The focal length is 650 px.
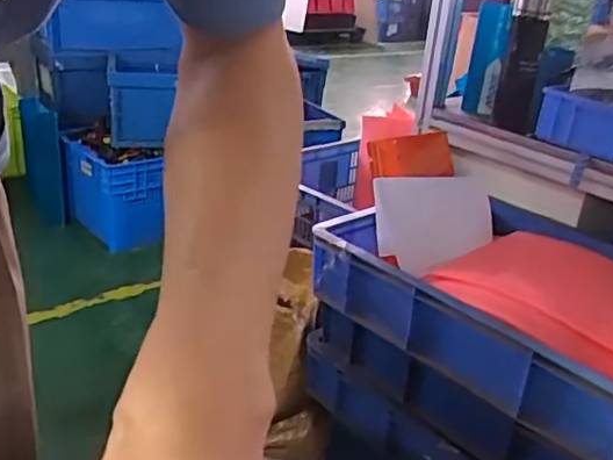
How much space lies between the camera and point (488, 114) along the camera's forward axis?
1.119 metres

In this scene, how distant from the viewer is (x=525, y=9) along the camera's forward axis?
0.993 meters

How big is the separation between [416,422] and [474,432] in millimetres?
120

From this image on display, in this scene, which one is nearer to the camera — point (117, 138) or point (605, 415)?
point (605, 415)

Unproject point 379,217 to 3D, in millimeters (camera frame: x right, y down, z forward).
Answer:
(111, -19, 983)

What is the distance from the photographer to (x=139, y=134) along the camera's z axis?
6.635 ft

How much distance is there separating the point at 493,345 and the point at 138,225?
1.302 m

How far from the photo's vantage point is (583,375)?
0.728 m

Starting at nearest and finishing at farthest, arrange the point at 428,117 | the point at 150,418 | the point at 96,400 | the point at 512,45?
the point at 150,418 < the point at 512,45 < the point at 428,117 < the point at 96,400

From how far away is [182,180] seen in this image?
309mm

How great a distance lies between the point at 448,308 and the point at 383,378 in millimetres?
270

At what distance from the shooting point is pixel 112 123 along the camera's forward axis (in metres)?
2.030

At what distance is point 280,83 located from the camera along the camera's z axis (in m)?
0.334

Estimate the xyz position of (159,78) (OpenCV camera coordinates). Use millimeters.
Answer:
(-461, -476, 2047)

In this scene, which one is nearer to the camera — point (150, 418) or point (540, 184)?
point (150, 418)

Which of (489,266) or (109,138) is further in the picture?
(109,138)

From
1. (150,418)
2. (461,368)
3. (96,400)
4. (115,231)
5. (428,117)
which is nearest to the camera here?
(150,418)

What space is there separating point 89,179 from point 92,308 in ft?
1.562

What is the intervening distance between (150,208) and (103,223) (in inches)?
8.00

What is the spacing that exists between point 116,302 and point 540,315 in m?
1.235

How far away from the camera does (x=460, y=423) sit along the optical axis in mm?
910

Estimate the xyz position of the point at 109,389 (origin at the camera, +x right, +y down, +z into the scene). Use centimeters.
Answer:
(-51.8, 42.1, 172.2)

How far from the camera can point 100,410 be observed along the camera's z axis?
5.538 ft
